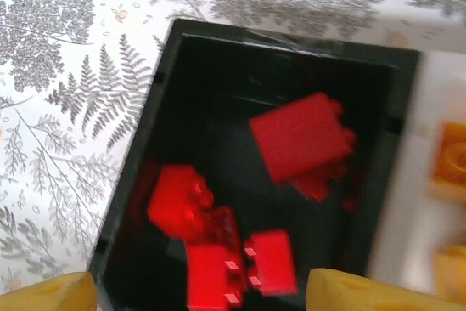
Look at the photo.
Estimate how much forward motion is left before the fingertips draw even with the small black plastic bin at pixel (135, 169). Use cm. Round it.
around 8 cm
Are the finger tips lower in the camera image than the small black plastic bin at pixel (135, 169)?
yes
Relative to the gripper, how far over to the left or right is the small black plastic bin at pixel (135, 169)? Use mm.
left: 31 mm
